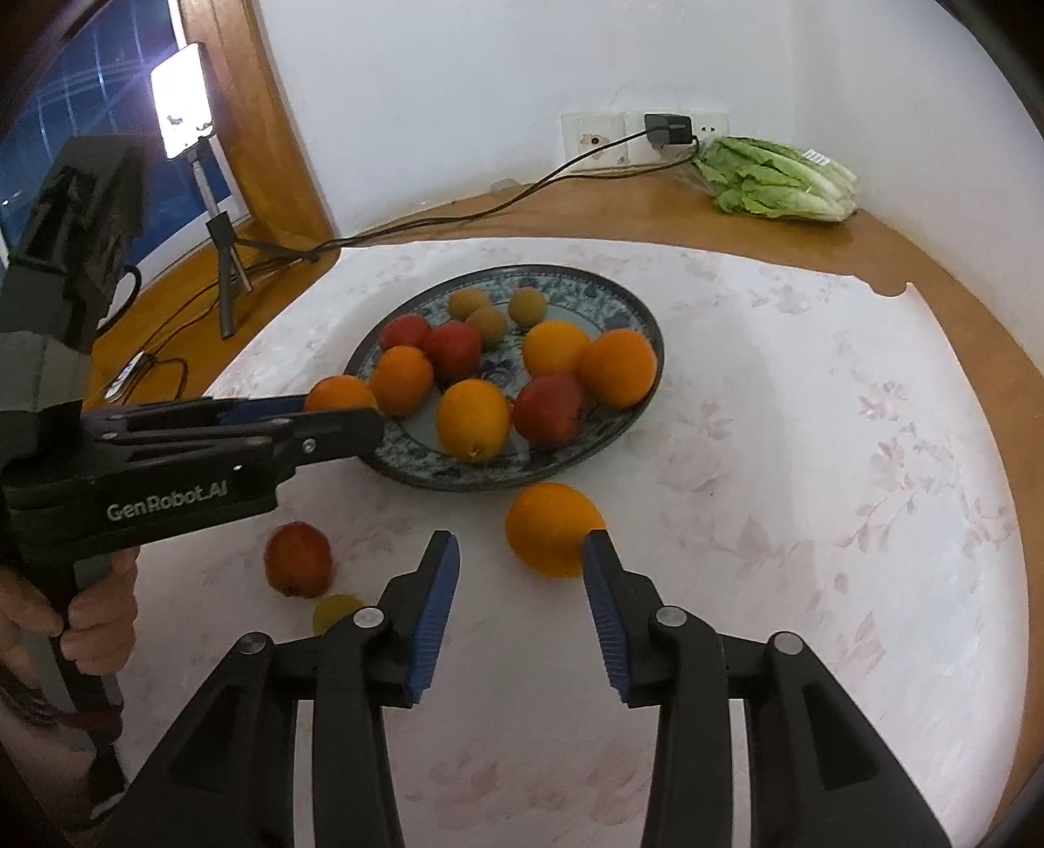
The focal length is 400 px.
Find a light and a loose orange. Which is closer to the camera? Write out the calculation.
Light: pixel (222, 260), depth ≈ 34.8 cm
Loose orange: pixel (551, 529), depth ≈ 12.0 cm
Depths: 12.0 < 34.8
Closer: loose orange
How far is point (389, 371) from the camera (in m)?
0.184
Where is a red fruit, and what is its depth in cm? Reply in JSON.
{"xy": [299, 558], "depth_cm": 13.8}
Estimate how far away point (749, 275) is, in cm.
24.4
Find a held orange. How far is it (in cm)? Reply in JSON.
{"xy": [338, 394], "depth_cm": 15.5}
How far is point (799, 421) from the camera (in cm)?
16.4
